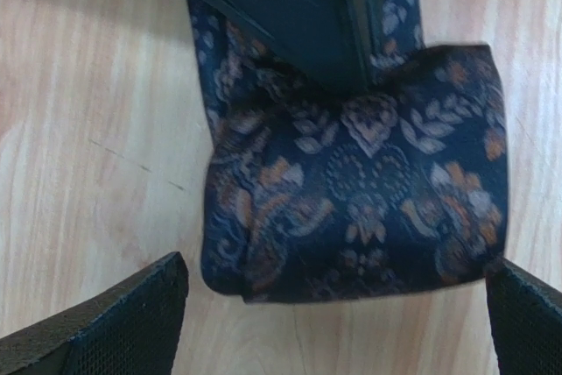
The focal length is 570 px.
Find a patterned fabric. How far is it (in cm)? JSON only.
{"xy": [359, 180], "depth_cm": 12.7}
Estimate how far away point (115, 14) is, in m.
0.170
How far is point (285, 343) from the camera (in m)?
0.170
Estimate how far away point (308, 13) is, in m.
0.133
